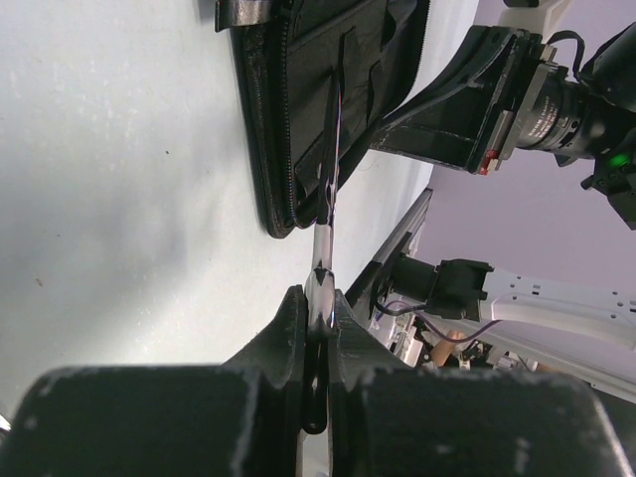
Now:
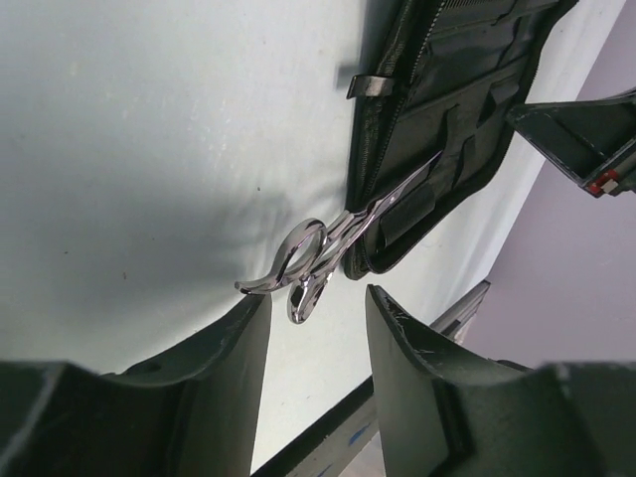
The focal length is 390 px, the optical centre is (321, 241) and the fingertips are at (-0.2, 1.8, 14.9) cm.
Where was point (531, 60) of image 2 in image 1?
out of view
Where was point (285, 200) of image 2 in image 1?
[194, 160]
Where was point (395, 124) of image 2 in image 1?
[286, 57]
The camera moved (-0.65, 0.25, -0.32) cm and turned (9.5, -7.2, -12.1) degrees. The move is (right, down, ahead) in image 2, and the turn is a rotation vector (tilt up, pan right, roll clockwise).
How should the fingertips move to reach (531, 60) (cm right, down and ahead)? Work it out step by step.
Match in image 1: out of view, so can't triangulate
Depth ≈ 28.8 cm
Right of the camera ≈ 15.7 cm
Down from the camera ≈ -13.6 cm
Offset = (right, down, depth) - fingertips = (15.7, -13.6, 28.8) - (-0.2, 1.8, 14.9) = (15.9, -15.4, 13.9) cm
Between the fingers? no
